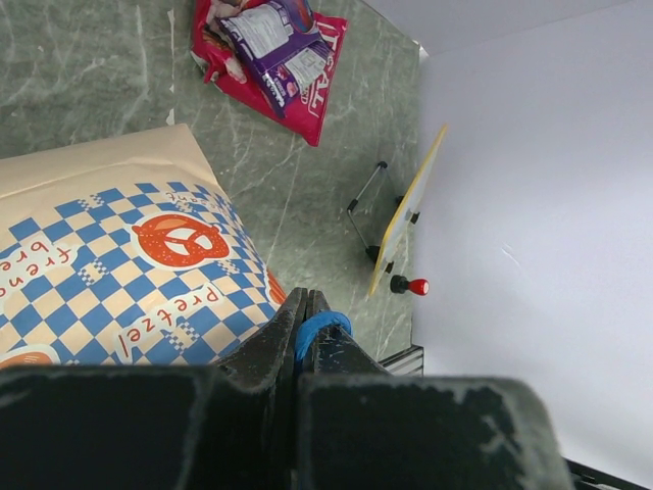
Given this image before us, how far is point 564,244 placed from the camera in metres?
0.78

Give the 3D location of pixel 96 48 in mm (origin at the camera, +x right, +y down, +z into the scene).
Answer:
(-239, -208, 413)

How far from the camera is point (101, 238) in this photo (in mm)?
197

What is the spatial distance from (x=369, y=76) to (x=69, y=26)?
522 millimetres

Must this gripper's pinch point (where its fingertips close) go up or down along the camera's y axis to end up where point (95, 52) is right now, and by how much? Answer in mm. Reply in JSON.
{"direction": "up", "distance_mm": 222}

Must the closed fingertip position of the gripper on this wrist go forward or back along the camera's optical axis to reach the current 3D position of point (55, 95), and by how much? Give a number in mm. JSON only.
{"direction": "forward", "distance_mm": 239}

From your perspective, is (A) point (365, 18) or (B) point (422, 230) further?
(B) point (422, 230)

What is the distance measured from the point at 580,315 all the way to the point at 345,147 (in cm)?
55.6

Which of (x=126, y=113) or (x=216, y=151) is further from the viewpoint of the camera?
(x=216, y=151)

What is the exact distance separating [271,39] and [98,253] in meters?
0.41

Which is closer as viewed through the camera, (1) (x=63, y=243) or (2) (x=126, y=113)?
(1) (x=63, y=243)

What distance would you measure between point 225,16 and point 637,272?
780 mm

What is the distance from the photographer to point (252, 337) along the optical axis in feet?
0.32

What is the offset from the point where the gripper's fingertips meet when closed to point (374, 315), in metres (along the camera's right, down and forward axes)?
(0.102, 0.123, 0.683)

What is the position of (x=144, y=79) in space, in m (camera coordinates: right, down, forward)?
(-0.206, -0.192, 0.451)

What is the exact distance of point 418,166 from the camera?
93.5cm

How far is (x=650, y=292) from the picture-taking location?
0.69 meters

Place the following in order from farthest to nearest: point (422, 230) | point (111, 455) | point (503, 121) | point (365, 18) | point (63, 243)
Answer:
point (422, 230)
point (503, 121)
point (365, 18)
point (63, 243)
point (111, 455)

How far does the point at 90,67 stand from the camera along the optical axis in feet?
1.34

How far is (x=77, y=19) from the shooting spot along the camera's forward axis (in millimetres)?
398

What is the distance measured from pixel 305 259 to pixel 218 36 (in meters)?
0.35

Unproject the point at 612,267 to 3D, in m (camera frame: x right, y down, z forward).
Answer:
(0.529, 0.037, 0.727)

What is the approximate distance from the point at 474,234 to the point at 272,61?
59.7 centimetres

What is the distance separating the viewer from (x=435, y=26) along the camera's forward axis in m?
0.82

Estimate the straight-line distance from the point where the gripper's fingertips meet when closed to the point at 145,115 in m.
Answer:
0.41

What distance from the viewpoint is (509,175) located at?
83.8cm

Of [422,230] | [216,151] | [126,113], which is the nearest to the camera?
[126,113]
